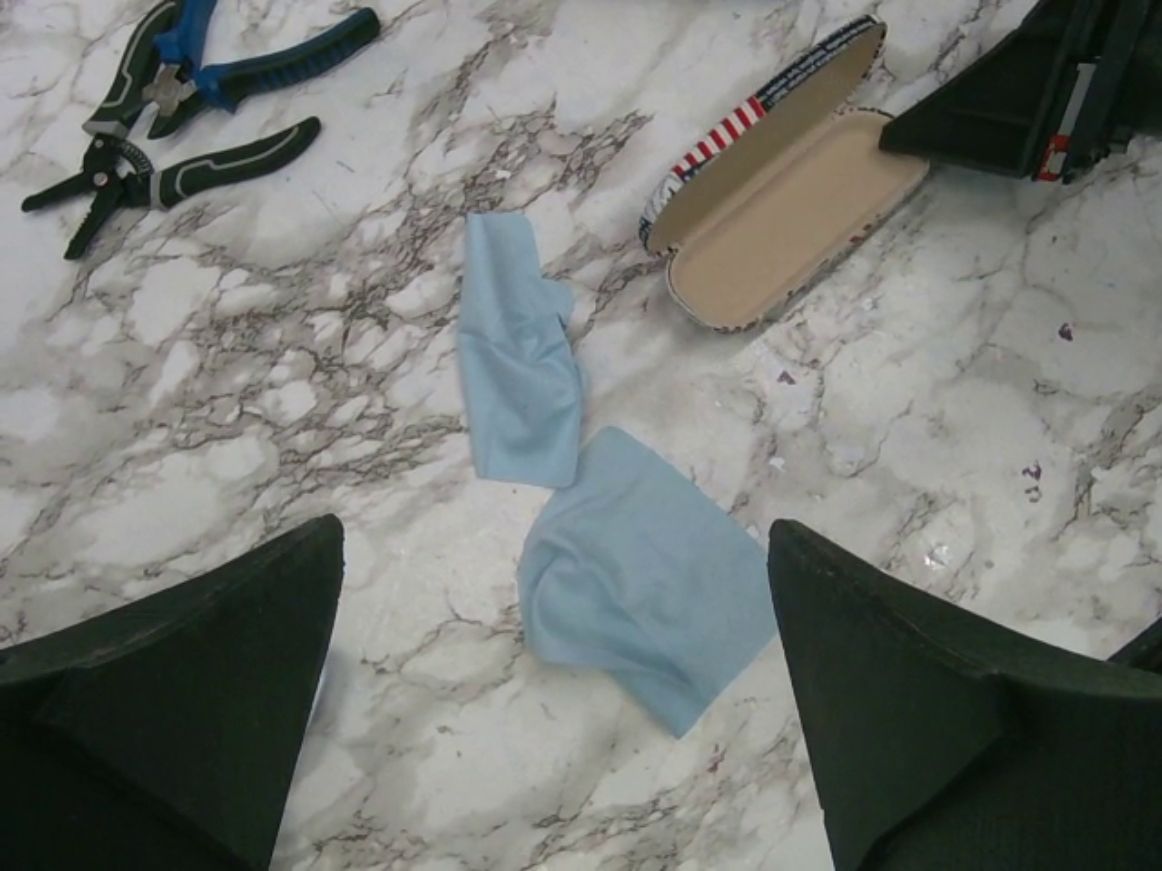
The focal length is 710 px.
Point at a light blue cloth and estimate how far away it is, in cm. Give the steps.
Location: (643, 581)
Edge pixels: (541, 516), (753, 660)
Span in the image = √((753 − 541)² + (660 − 516)²) = 256 px
True span ≈ 13.1 cm
Depth = focal length × true span / span in the image = 710 × 13.1 / 256 = 36.3 cm
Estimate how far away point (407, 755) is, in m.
0.360
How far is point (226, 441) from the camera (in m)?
0.389
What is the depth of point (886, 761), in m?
0.091
